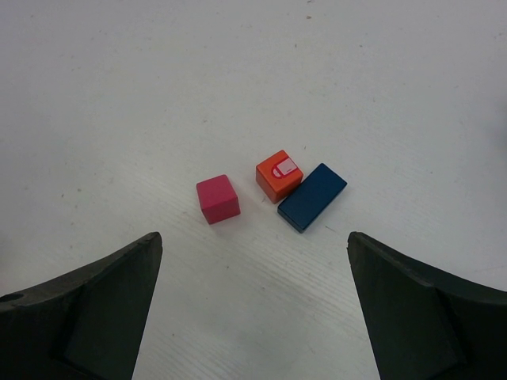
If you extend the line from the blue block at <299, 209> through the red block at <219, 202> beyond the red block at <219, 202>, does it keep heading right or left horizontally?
Left.
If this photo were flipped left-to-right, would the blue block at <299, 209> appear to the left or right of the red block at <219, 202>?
Left.
